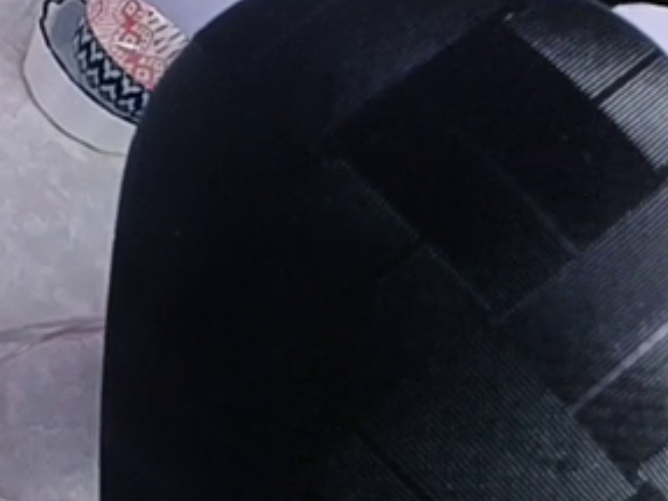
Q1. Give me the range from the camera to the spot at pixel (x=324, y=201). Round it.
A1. The spot at pixel (x=324, y=201) appears at a camera distance of 0.06 metres.

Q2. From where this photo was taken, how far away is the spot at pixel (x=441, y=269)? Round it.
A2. The depth of the spot at pixel (x=441, y=269) is 0.06 metres.

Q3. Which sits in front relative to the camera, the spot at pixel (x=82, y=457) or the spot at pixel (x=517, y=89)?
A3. Looking at the spot at pixel (x=82, y=457) and the spot at pixel (x=517, y=89), the camera sits closer to the spot at pixel (x=517, y=89).

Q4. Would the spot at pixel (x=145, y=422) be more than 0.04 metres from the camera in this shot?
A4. yes

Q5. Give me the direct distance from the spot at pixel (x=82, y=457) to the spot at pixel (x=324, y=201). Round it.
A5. The 3D distance between the spot at pixel (x=82, y=457) and the spot at pixel (x=324, y=201) comes to 0.38 metres.

